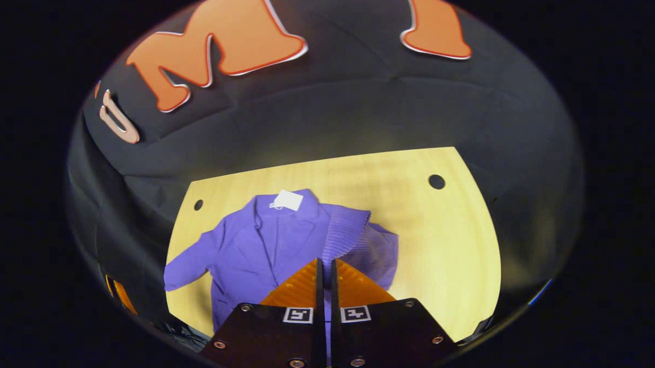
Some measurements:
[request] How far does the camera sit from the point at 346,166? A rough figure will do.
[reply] Approx. 53 centimeters
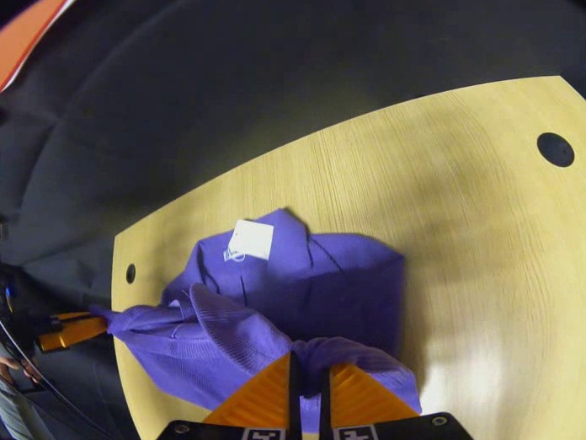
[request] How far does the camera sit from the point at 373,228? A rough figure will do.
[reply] Approx. 30 centimeters
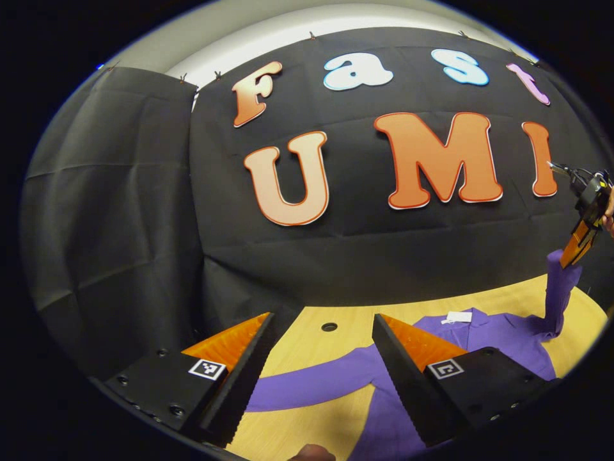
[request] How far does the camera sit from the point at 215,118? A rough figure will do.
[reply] Approx. 86 centimeters
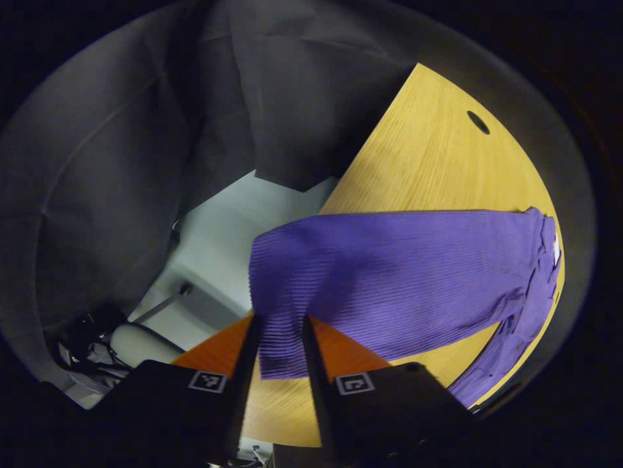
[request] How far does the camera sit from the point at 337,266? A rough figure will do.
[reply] Approx. 16 centimeters
